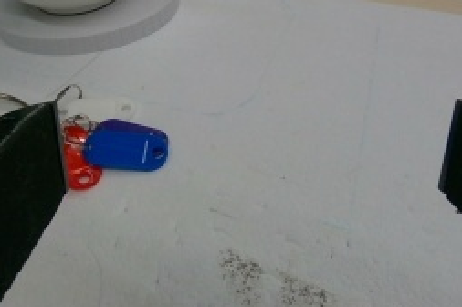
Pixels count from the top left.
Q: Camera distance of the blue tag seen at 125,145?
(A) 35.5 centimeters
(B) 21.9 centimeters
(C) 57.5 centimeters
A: B
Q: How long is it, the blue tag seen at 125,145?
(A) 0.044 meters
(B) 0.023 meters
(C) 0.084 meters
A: A
